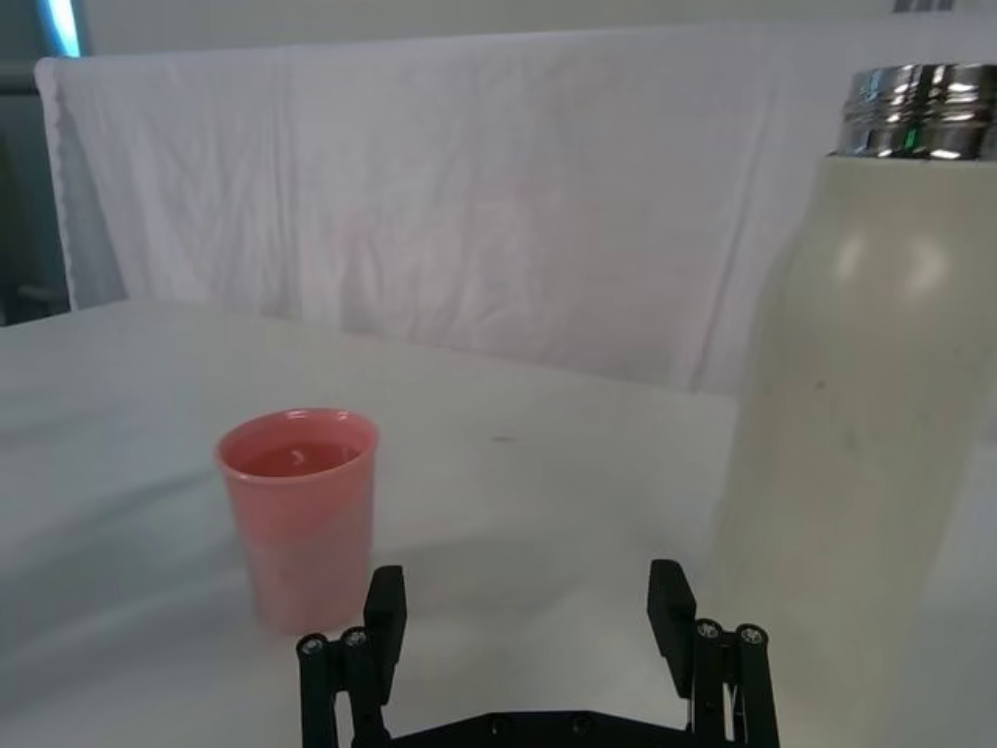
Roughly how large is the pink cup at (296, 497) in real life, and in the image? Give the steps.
True size ≈ 10.1 cm
Edge pixels: (296, 410), (296, 633)
Size in pixels = 633 − 410 = 223 px
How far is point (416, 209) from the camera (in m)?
0.671
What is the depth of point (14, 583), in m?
0.298
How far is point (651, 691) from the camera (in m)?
0.245
